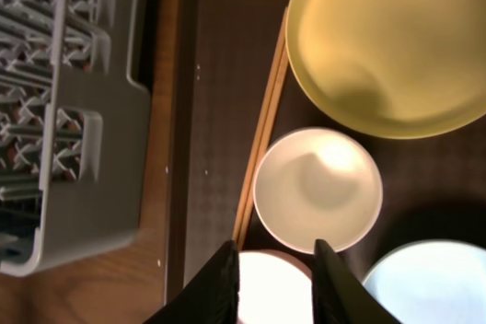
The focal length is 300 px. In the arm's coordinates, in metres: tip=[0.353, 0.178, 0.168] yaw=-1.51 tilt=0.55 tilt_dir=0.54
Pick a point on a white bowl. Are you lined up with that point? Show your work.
White bowl: at (318, 185)
Where the gripper would land: (325, 208)
Offset right in the image ≈ -0.007 m
Offset up in the image ≈ 0.019 m
Image right, in the arm's axes = (cos(yaw), sin(yaw)) = (cos(-1.51), sin(-1.51)) = (0.061, -0.998)
Image up, in the arm's axes = (-sin(yaw), cos(yaw)) = (0.998, 0.061)
Move = offset right × image right + offset up × image up = -0.007 × (0.061, -0.998) + 0.019 × (0.998, 0.061) = (0.019, 0.008) m
Target = tip + move = (0.353, 0.178) + (0.019, 0.008) = (0.372, 0.186) m
Distance to move = √(0.019² + 0.008²) = 0.021 m
Lined up (within 0.02 m)? 0.021 ≥ 0.02, so no
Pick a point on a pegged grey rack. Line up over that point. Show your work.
Pegged grey rack: at (41, 71)
Where the gripper would land: (325, 208)
Offset right in the image ≈ -0.316 m
Offset up in the image ≈ 0.143 m
Image right, in the arm's axes = (cos(yaw), sin(yaw)) = (cos(-1.51), sin(-1.51)) = (0.061, -0.998)
Image up, in the arm's axes = (-sin(yaw), cos(yaw)) = (0.998, 0.061)
Move = offset right × image right + offset up × image up = -0.316 × (0.061, -0.998) + 0.143 × (0.998, 0.061) = (0.123, 0.324) m
Target = tip + move = (0.353, 0.178) + (0.123, 0.324) = (0.476, 0.502) m
Distance to move = √(0.123² + 0.324²) = 0.347 m
Lined up to begin with (within 0.02 m)? 0.347 ≥ 0.02, so no
